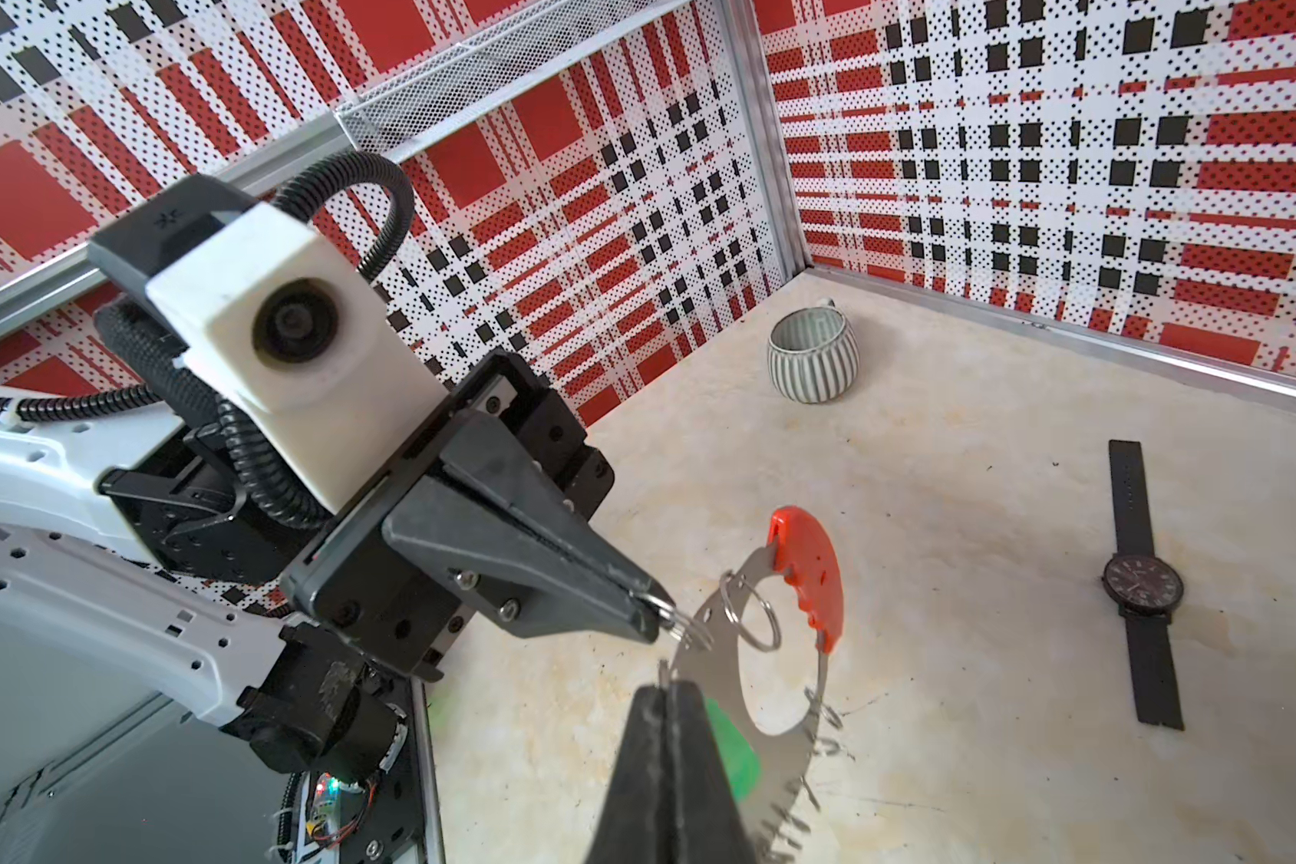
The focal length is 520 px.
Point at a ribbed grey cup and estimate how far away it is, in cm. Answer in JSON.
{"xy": [802, 378], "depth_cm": 57.2}
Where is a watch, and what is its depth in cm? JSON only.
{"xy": [1140, 580], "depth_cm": 35.0}
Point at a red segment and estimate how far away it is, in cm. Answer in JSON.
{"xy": [552, 126], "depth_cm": 64.4}
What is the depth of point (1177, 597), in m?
0.335
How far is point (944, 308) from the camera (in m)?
0.662
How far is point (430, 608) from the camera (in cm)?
17.6
